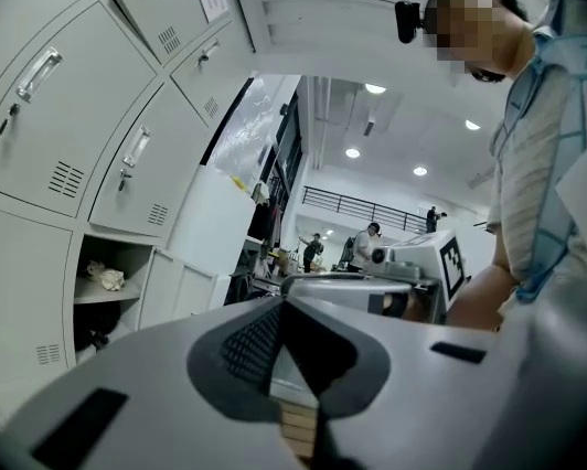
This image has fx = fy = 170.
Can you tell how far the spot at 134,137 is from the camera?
~25.2 centimeters.
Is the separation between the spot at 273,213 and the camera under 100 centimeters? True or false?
False.
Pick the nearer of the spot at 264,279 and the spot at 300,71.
The spot at 300,71.
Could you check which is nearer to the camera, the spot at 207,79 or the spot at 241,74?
The spot at 207,79.
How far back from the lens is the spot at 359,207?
~715.8 centimeters.
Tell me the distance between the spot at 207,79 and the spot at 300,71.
~122.1 centimeters.
